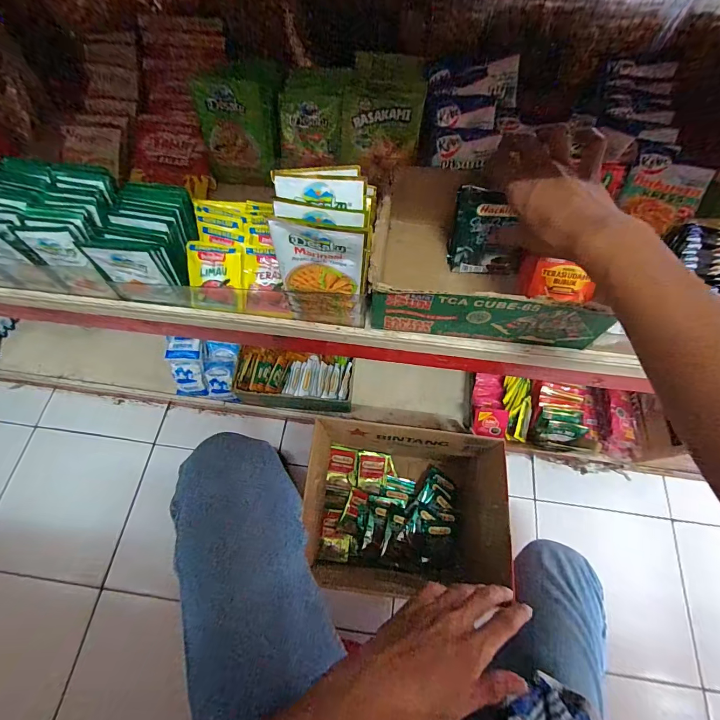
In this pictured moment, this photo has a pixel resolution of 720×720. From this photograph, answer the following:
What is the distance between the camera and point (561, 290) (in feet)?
1.35

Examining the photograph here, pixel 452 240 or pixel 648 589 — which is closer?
pixel 452 240

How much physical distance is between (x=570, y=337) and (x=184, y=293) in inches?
17.68

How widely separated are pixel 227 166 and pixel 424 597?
0.58 meters

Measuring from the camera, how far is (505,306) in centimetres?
36.0

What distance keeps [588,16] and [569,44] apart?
2.9 cm

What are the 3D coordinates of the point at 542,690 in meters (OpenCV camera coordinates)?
(0.200, 0.361, 0.394)

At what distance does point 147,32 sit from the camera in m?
0.52

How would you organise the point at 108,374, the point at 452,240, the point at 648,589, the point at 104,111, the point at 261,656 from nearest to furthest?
the point at 261,656, the point at 452,240, the point at 104,111, the point at 648,589, the point at 108,374

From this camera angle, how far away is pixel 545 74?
502mm

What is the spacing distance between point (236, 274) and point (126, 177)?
0.860ft

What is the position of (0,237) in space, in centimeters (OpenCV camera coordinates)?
(-36.7, -12.5, 36.9)

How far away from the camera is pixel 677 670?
2.262 feet

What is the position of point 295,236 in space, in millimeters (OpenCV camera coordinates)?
(-55, -105, 306)

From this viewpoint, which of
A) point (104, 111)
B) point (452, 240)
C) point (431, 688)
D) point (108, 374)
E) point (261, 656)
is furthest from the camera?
point (108, 374)

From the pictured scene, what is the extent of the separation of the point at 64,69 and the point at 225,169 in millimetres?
380

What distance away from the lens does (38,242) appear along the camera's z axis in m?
0.38

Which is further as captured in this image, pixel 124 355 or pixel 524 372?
pixel 124 355

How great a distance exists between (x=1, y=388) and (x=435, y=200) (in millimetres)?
1183

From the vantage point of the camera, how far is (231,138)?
478 millimetres

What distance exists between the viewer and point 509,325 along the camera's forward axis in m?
0.40

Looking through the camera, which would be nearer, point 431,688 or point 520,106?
point 431,688

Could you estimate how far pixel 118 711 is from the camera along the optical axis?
0.75m
